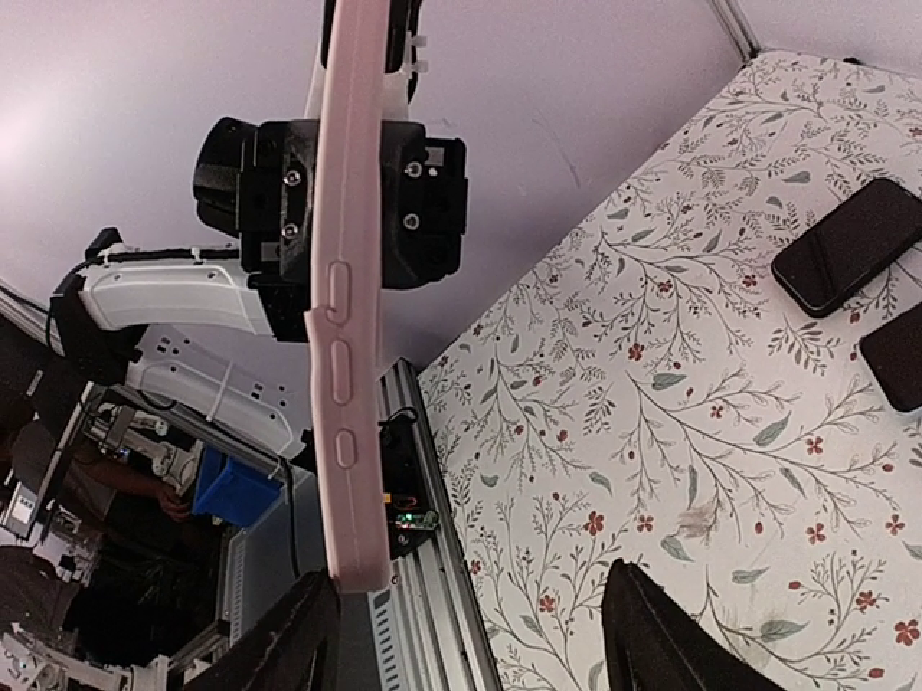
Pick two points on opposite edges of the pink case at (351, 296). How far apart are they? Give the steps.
Actual size ≈ 1.2 cm
Edges: (311, 296), (379, 296)
Size in pixels = 379 − 311 = 68 px
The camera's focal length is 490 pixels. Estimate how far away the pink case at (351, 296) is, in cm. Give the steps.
Distance from the camera = focal length × actual size ÷ size in pixels = 490 × 1.2 ÷ 68 = 8.6 cm
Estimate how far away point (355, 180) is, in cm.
8.6
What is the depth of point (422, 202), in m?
0.20
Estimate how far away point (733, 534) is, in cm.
28.6
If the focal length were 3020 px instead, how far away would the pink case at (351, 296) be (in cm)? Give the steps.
Distance from the camera = focal length × actual size ÷ size in pixels = 3020 × 1.2 ÷ 68 = 53.3 cm
